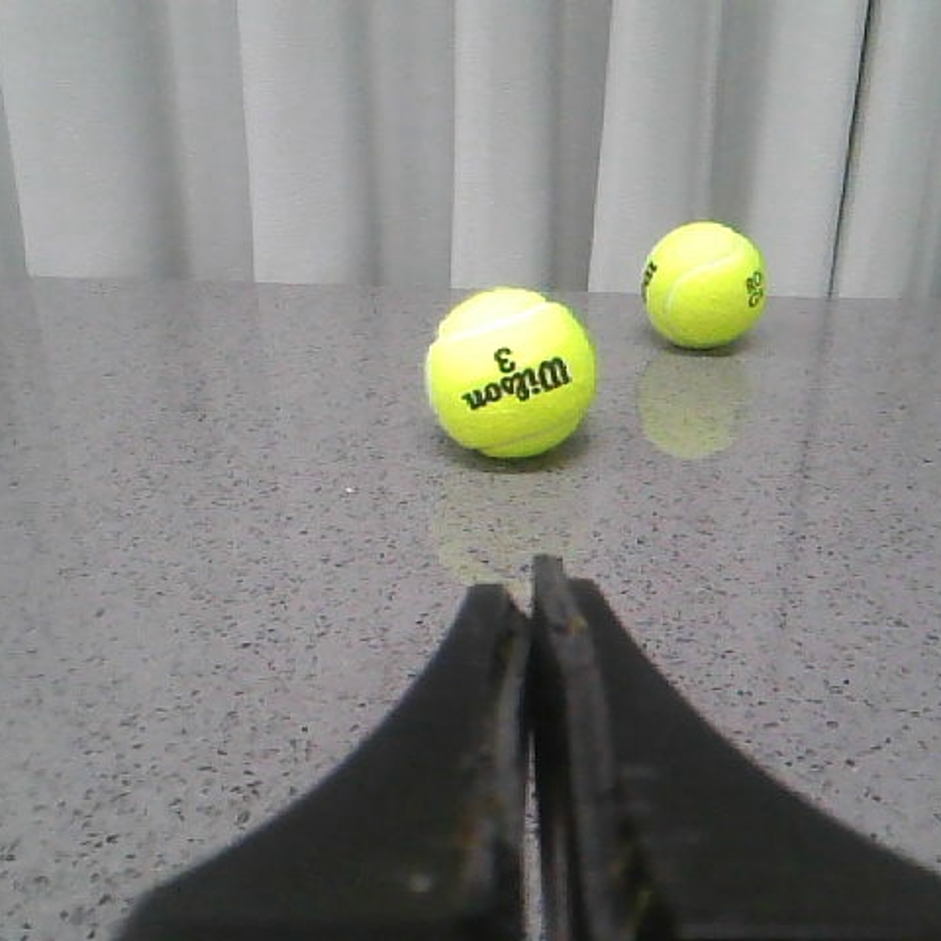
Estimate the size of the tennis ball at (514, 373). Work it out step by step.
Real size ≈ 7.0 cm
Endpoints: (424, 373), (596, 373)
Size in pixels = 596 − 424 = 172 px
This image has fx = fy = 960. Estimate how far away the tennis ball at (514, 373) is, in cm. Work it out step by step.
Distance from the camera = focal length × real size / size in pixels = 960 × 7.0 / 172 = 39.1 cm
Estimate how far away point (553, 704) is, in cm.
10.2
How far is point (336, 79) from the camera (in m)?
0.631
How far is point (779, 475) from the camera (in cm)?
39.4
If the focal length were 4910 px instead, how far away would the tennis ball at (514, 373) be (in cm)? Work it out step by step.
Distance from the camera = focal length × real size / size in pixels = 4910 × 7.0 / 172 = 199.8 cm
